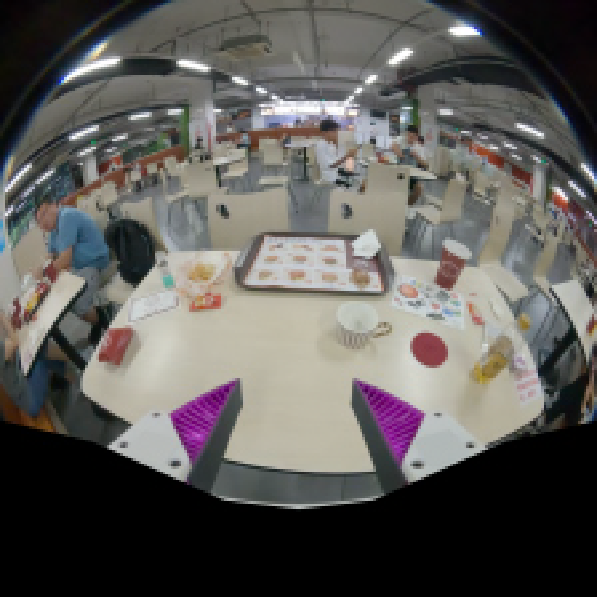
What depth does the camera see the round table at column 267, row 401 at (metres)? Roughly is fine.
0.37 m.
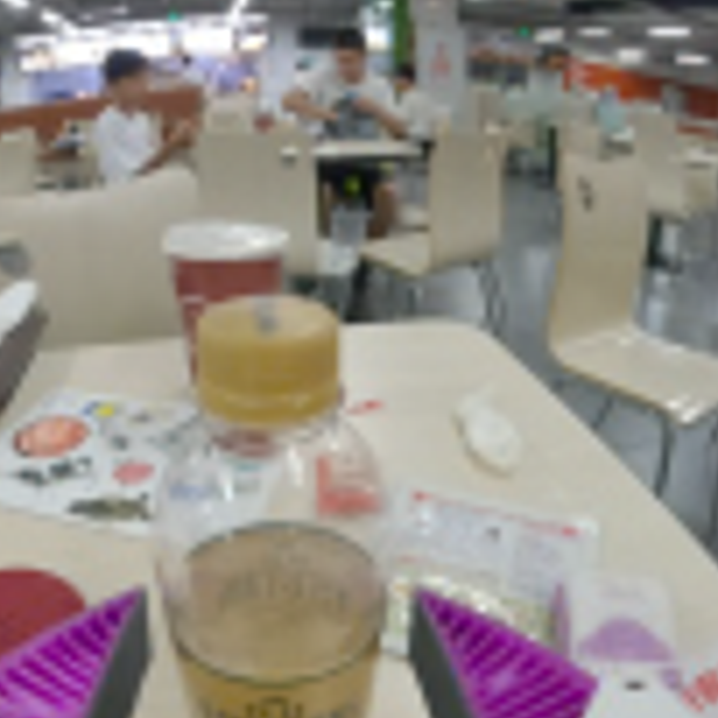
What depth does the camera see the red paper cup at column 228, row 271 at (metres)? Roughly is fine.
0.39 m.
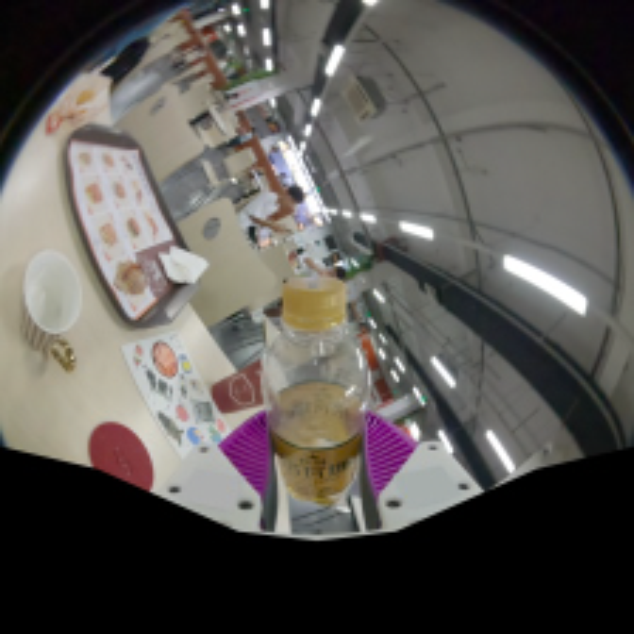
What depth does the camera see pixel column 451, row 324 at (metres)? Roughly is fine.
4.61 m.
